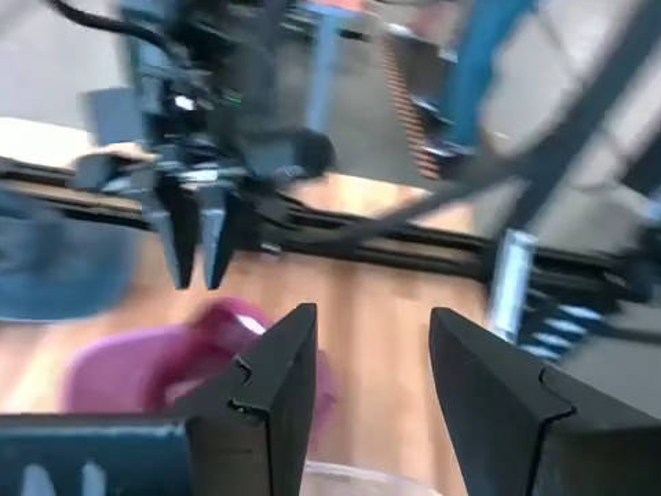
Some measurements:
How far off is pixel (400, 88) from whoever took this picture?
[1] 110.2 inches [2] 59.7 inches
[1]
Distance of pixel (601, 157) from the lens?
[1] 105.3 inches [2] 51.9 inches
[1]
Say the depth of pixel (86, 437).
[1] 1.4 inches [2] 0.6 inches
[1]
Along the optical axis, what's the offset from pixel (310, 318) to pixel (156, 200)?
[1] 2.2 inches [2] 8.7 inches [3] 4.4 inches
[2]
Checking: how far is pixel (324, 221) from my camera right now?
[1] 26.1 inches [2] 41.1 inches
[1]
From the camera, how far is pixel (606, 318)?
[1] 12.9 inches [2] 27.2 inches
[2]
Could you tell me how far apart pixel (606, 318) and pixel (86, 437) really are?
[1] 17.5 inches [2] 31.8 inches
[2]
